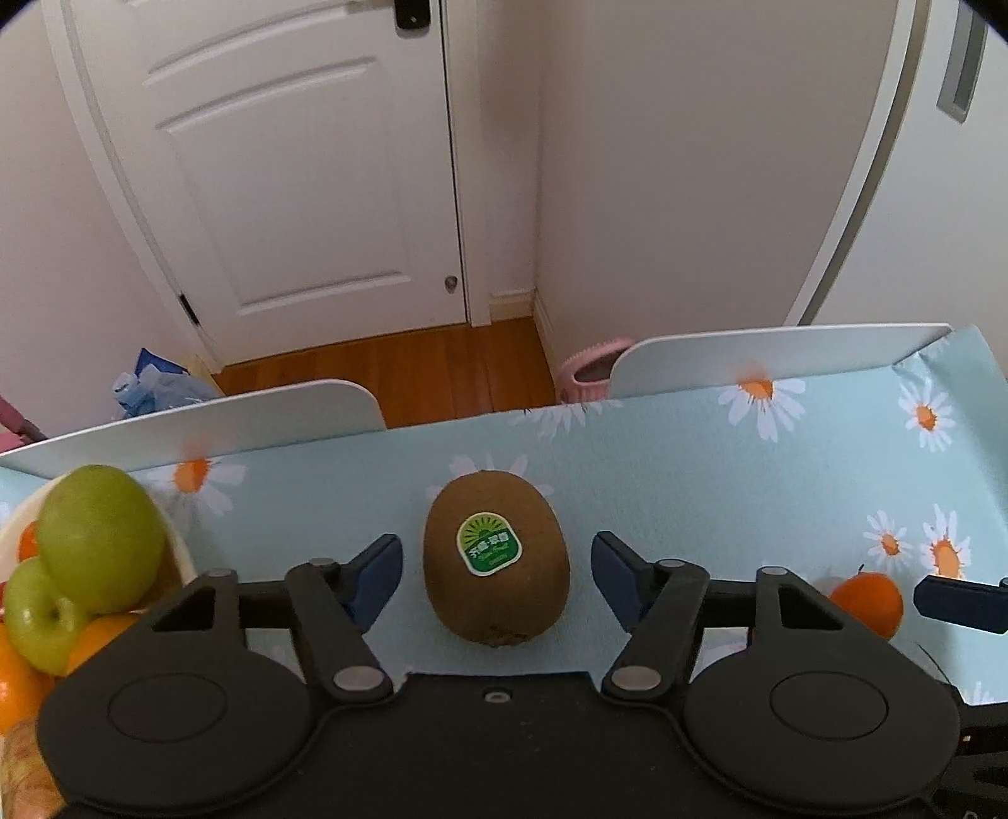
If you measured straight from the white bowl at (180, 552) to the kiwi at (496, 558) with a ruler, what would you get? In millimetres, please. 119 millimetres
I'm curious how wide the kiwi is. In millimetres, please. 47 millimetres
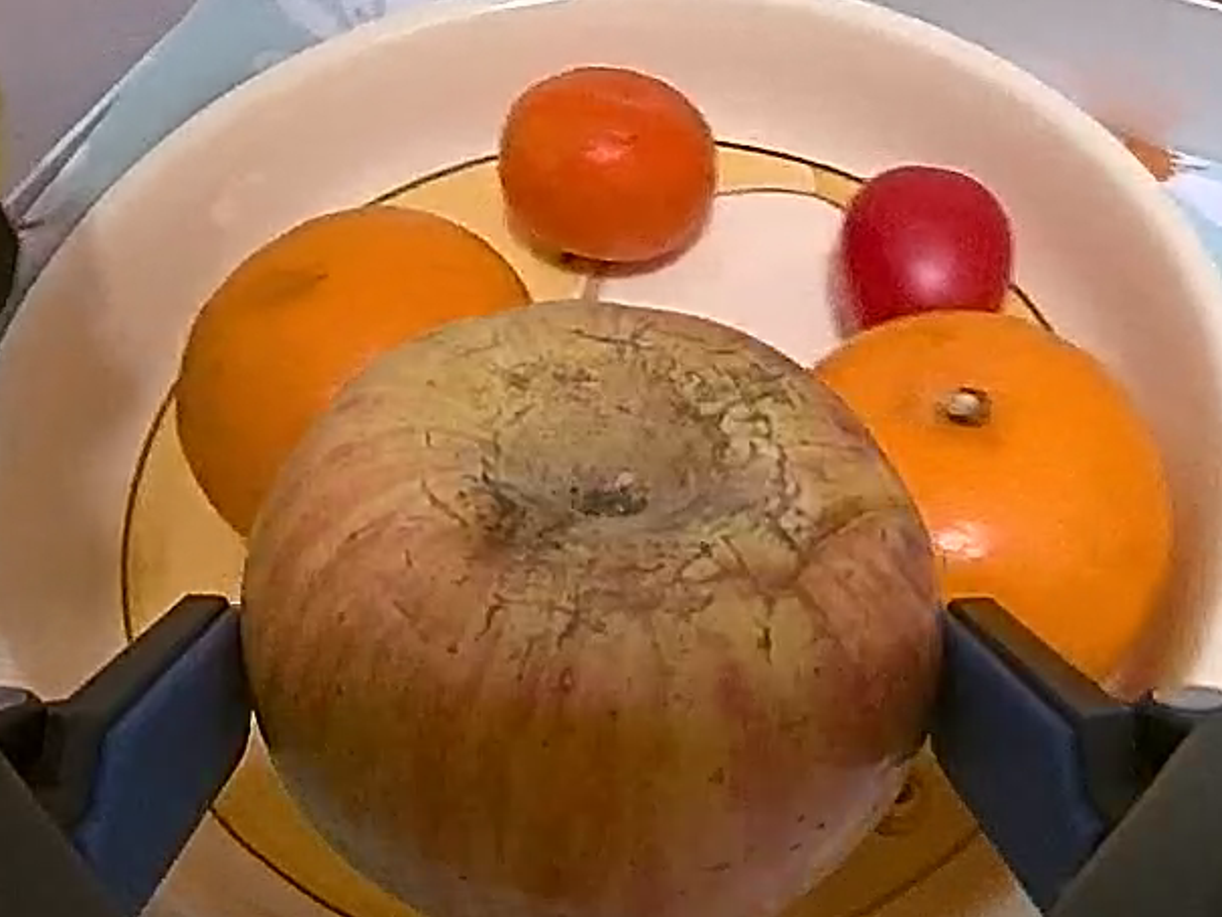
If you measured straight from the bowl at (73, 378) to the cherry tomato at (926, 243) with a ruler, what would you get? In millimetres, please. 146 millimetres
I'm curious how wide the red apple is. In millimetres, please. 60 millimetres
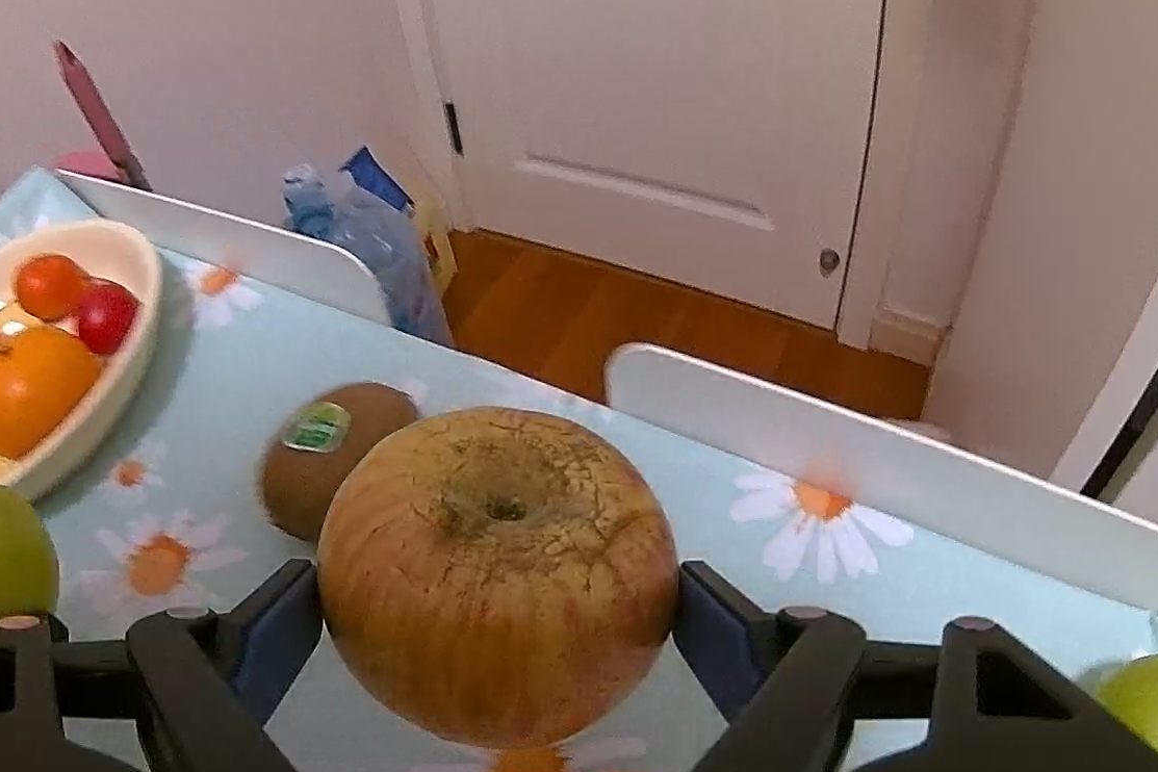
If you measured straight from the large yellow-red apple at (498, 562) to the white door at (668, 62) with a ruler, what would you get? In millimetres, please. 1158 millimetres
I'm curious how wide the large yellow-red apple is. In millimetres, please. 61 millimetres
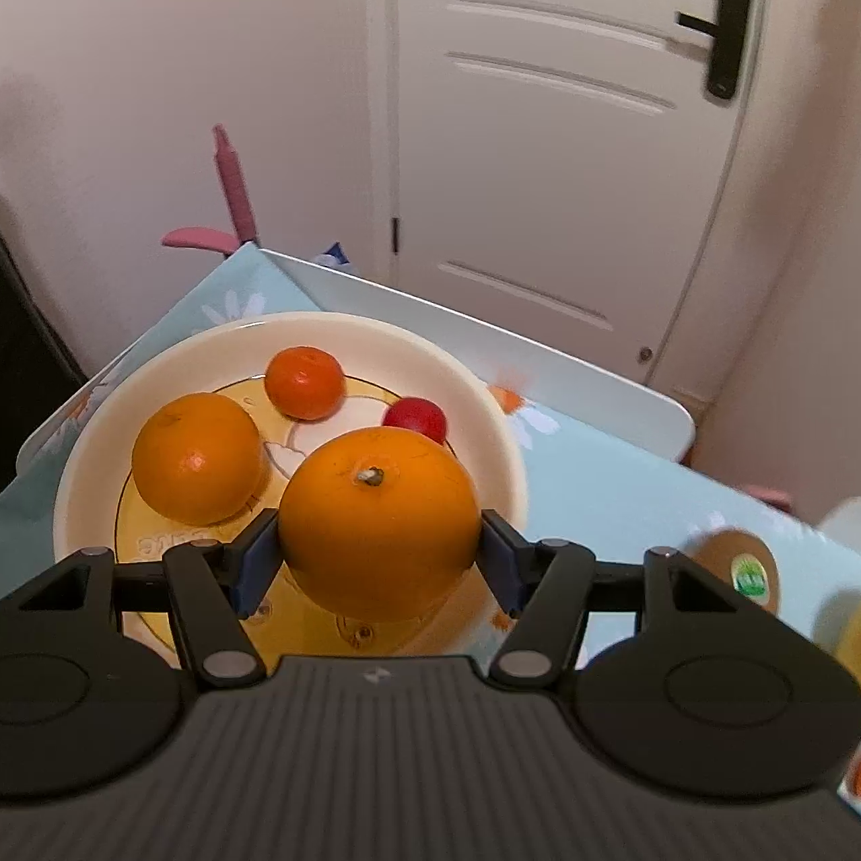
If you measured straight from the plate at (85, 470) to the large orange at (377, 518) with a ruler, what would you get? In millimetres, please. 162 millimetres
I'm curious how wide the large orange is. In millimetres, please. 51 millimetres
